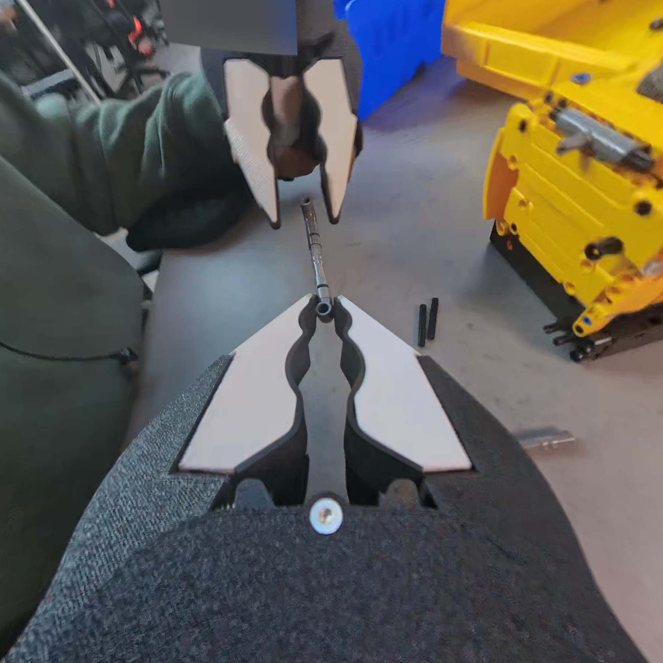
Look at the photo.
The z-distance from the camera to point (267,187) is 15.9 cm.
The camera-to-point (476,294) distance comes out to 19.8 cm.
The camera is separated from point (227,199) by 29.5 cm.
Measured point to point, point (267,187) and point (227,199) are 16.3 cm apart.
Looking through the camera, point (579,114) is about 10.7 cm away.
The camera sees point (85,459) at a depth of 18.8 cm.
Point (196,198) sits 30.4 cm from the camera.
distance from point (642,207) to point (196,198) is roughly 33.7 cm
